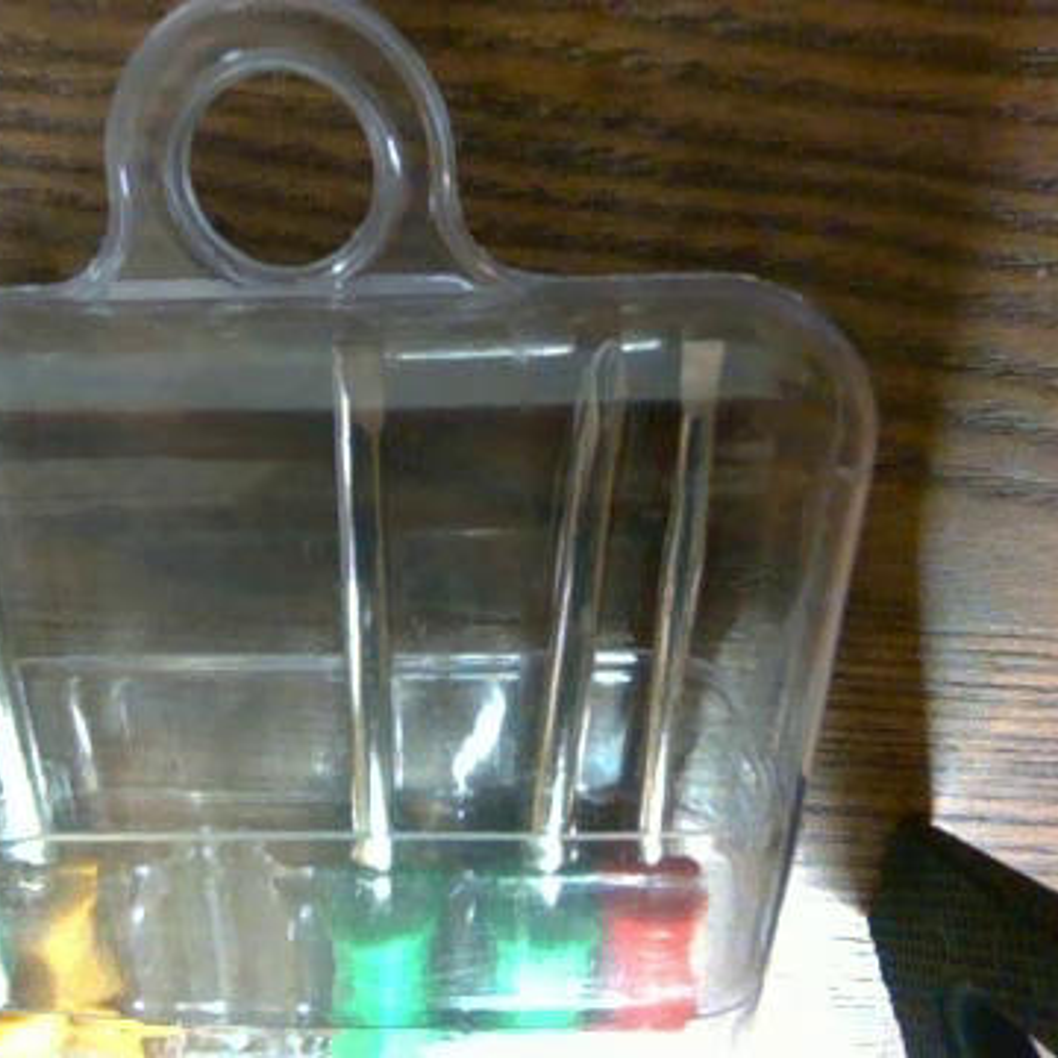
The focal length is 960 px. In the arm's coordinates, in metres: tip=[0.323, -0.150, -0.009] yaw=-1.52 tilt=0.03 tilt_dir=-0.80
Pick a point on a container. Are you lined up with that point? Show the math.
Container: at (298, 574)
Where the gripper would land: (415, 875)
Error right in the image ≈ -0.010 m
Error up in the image ≈ 0.035 m
Image right, in the arm's axes = (cos(yaw), sin(yaw)) = (cos(-1.52), sin(-1.52)) = (0.051, -0.999)
Image up, in the arm's axes = (-sin(yaw), cos(yaw)) = (0.999, 0.051)
Move = error right × image right + error up × image up = -0.010 × (0.051, -0.999) + 0.035 × (0.999, 0.051) = (0.034, 0.012) m
New position = tip + move = (0.323, -0.150) + (0.034, 0.012) = (0.357, -0.138) m
Distance to move = √(0.034² + 0.012²) = 0.036 m
Lined up (within 0.02 m)? 0.036 ≥ 0.02, so no
